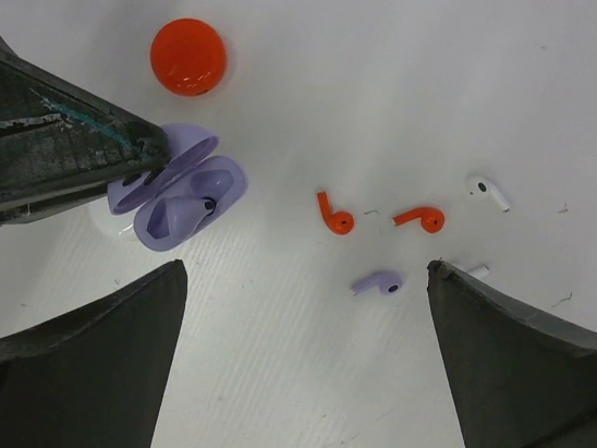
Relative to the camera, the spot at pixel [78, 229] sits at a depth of 29 centimetres.
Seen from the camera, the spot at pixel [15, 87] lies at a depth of 14 centimetres.
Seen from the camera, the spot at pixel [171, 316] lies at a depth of 13 centimetres.
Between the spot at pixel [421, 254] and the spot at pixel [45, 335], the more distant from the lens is the spot at pixel [421, 254].
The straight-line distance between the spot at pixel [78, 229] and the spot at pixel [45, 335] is 23 centimetres.
